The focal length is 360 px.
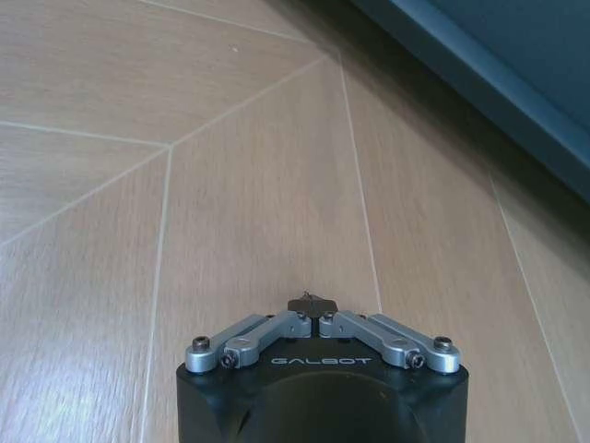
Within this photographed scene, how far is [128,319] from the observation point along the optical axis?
0.208m

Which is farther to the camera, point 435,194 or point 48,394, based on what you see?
point 435,194

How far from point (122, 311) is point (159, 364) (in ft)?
0.122

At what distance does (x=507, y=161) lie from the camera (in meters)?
0.321

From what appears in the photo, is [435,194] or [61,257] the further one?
[435,194]

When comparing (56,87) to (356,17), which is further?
(356,17)

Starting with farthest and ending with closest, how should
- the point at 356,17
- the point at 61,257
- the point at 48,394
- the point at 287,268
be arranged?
the point at 356,17 → the point at 287,268 → the point at 61,257 → the point at 48,394

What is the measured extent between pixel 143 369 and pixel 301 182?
0.170 m

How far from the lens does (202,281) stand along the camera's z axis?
0.752ft

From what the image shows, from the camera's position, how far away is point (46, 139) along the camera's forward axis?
23.4 cm

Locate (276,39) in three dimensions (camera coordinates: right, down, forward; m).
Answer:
(-0.014, -0.178, 0.343)

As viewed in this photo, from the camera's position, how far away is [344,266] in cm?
26.2

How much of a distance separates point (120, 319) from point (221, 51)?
23.8 cm

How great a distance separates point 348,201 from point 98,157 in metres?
0.186

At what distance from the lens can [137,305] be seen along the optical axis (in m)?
0.212

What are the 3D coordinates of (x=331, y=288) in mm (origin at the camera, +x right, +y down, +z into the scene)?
(28, 44, 250)

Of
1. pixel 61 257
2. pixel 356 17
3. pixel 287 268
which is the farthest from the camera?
pixel 356 17

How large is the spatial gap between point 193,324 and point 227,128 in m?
0.152

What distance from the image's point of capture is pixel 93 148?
0.793ft

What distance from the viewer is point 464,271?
0.972 feet

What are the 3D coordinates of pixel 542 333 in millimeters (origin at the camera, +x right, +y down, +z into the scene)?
(209, 90, 296)

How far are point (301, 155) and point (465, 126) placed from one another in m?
0.152

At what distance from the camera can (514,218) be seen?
327mm
